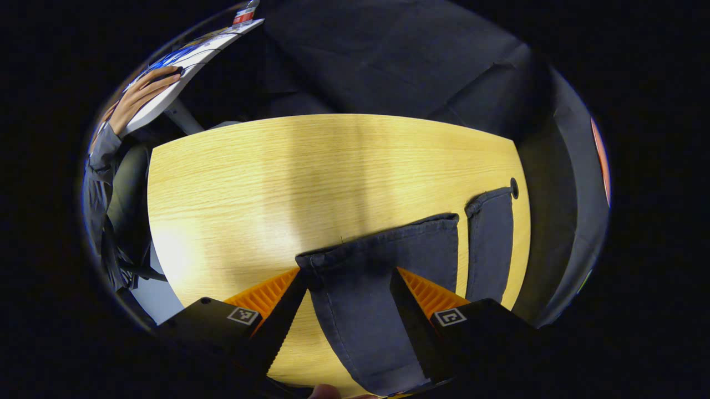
Which would the camera see as farther away: the surface at x=341, y=229 or the surface at x=400, y=115? Tell me briefly.
Looks like the surface at x=400, y=115.
Which would the camera see as farther away: the surface at x=274, y=113 or the surface at x=264, y=151? Tell me briefly.
Looks like the surface at x=274, y=113.
Which would the camera see as farther away: the surface at x=450, y=186 or the surface at x=216, y=185? Tell me briefly.
Looks like the surface at x=450, y=186.
how far away is the surface at x=264, y=151 from the surface at x=400, y=115
Tell me briefly.
About 59.3 cm apart.
